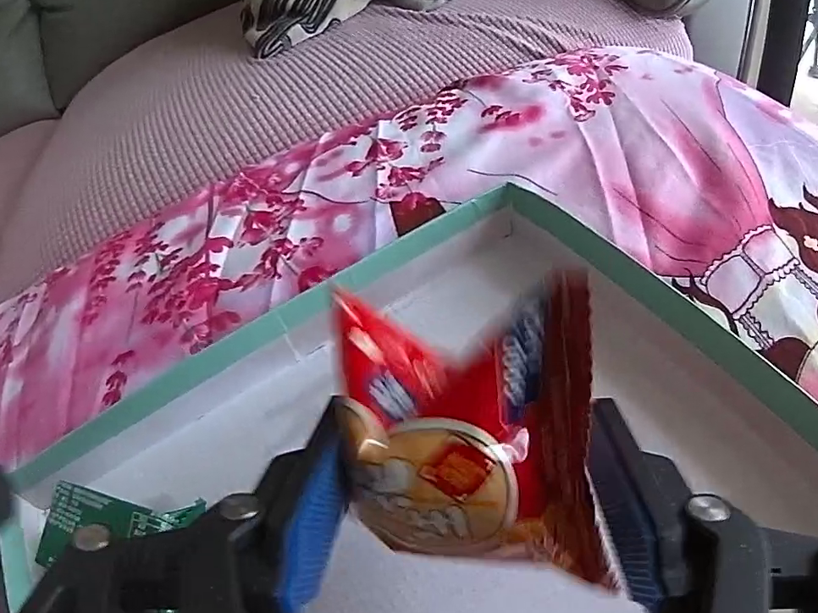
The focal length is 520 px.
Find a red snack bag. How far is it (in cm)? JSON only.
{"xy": [468, 459], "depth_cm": 9.0}
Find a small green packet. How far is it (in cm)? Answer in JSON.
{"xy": [74, 509], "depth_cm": 14.7}
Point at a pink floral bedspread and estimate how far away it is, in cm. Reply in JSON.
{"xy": [798, 245], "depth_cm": 23.0}
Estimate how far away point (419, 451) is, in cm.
9.2
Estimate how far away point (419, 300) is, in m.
0.235
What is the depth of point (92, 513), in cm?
14.6
